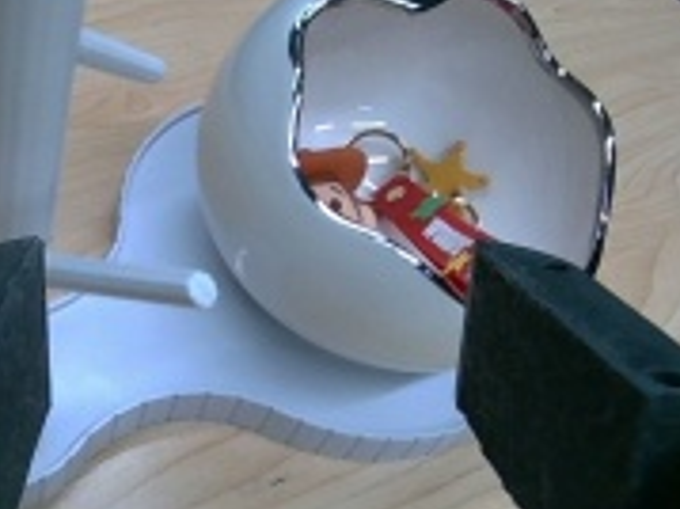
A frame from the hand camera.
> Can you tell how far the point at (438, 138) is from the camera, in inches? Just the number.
13.1
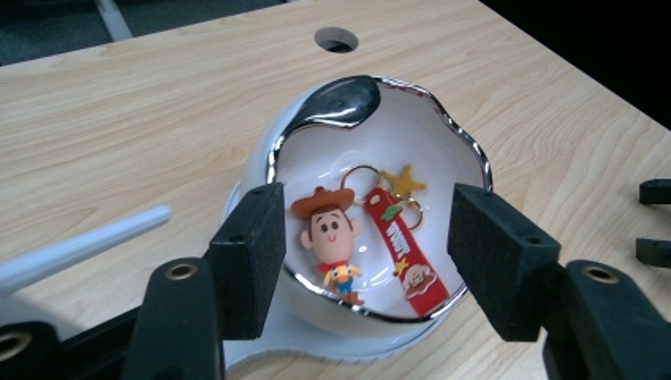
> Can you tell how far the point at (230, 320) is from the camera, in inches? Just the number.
3.0
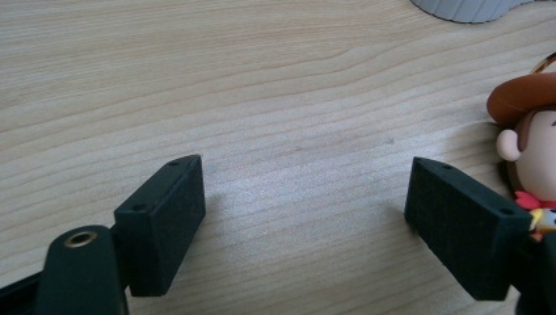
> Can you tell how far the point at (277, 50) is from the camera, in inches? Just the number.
7.7
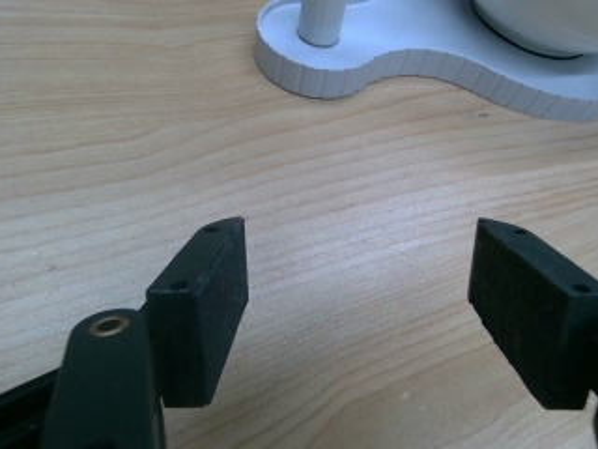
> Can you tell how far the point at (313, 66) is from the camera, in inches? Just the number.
6.9
